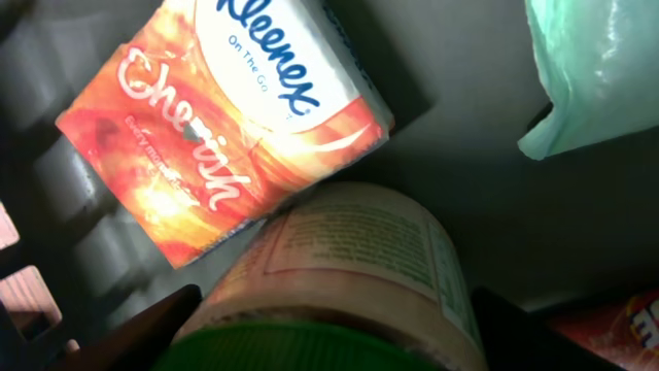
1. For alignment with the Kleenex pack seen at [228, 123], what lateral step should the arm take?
left by 2.3 cm
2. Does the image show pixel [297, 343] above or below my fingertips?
below
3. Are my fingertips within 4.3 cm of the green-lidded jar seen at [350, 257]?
yep
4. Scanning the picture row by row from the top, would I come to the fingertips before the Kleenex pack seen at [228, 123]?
nope
